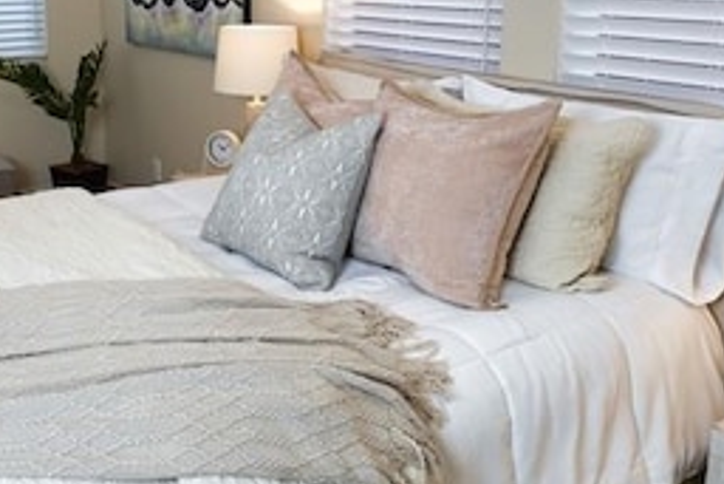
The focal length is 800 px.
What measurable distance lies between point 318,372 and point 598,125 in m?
0.97

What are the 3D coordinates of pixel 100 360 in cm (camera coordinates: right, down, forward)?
(-44, 20, 133)

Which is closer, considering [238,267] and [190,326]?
[190,326]

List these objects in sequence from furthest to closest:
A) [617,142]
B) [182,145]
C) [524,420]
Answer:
[182,145]
[617,142]
[524,420]

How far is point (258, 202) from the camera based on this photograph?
6.39ft

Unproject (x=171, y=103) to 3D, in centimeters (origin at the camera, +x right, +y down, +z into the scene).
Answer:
(-98, -70, 393)

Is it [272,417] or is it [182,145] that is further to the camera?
[182,145]

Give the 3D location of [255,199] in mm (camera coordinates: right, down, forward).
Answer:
(-266, -107, 1956)

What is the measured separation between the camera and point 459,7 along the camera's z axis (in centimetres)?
250

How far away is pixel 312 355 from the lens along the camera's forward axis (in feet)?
4.73

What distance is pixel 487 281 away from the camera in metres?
1.79

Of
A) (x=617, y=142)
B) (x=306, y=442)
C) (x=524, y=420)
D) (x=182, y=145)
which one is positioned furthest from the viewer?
(x=182, y=145)

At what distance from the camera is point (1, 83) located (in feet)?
13.7

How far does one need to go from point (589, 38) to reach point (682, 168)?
0.48 metres

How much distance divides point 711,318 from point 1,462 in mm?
1529

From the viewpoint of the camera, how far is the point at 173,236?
6.94 feet

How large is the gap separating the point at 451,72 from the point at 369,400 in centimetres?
143

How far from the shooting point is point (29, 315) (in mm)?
1480

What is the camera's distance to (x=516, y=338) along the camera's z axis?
5.47 feet

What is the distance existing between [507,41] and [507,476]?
1.29 meters

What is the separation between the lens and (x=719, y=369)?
1.97 m

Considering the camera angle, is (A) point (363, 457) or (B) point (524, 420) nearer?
(A) point (363, 457)

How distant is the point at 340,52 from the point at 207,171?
792 mm
